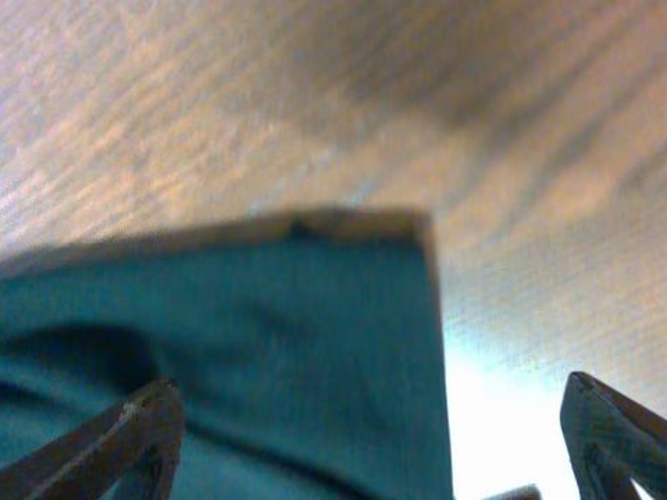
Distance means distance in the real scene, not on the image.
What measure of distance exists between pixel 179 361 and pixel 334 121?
129mm

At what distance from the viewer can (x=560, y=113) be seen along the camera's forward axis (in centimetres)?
15.8

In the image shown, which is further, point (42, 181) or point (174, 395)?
point (42, 181)

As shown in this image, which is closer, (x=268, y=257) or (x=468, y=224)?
(x=468, y=224)

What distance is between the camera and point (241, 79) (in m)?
0.187

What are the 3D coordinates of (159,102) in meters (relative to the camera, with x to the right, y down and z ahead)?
(-0.074, -0.063, 0.198)

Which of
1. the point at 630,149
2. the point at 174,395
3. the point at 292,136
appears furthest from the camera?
the point at 292,136

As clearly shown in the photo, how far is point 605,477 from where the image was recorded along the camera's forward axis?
75 millimetres

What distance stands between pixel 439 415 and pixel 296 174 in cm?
11.7

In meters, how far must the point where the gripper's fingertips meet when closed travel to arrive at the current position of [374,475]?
0.123

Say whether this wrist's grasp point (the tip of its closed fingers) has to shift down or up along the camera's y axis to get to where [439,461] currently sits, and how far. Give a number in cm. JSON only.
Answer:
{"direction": "down", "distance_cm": 5.7}

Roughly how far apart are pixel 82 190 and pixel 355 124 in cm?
13.0

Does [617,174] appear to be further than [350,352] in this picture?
No

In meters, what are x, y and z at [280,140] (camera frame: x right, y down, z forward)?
(-0.022, -0.045, 0.187)

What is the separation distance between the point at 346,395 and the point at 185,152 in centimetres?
12.6

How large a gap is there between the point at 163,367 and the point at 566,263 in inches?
7.14

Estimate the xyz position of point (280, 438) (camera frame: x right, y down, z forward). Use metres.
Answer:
(-0.024, 0.085, 0.206)

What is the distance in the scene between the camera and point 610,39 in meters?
0.150

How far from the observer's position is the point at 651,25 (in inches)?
5.76

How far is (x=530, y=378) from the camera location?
0.175 m

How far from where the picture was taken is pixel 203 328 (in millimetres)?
208

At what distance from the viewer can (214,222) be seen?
7.87 inches

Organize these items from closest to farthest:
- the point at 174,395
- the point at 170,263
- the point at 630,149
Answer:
the point at 174,395 < the point at 630,149 < the point at 170,263

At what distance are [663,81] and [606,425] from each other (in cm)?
13.5

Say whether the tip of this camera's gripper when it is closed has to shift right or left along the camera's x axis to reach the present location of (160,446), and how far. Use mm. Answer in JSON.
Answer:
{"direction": "left", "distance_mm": 41}

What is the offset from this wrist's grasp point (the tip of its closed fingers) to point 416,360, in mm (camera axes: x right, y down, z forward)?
(27, 11, 91)

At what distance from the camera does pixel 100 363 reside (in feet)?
0.720
